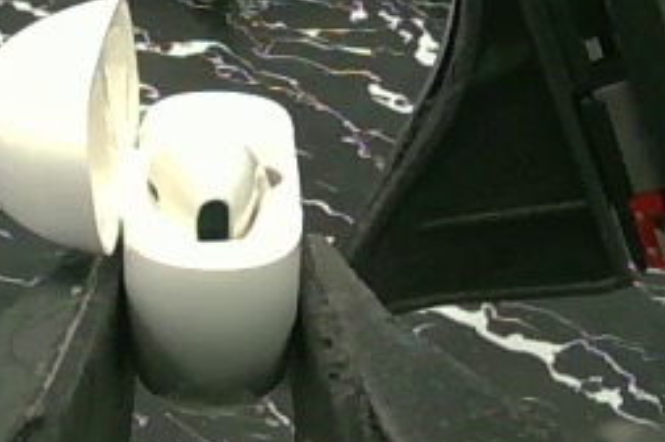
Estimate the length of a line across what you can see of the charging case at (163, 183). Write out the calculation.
Actual size ≈ 4.7 cm
Endpoints: (33, 26), (287, 334)
Size in the image = √((287 − 33)² + (334 − 26)²) = 399 px
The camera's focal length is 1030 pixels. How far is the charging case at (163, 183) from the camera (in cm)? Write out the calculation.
Depth = focal length × actual size ÷ size in the image = 1030 × 4.7 ÷ 399 = 12.1 cm
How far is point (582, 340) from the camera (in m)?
0.40
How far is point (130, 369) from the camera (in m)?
0.13
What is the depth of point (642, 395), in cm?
37.7
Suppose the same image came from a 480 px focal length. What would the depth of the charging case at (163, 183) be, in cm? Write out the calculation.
Depth = focal length × actual size ÷ size in the image = 480 × 4.7 ÷ 399 = 5.7 cm
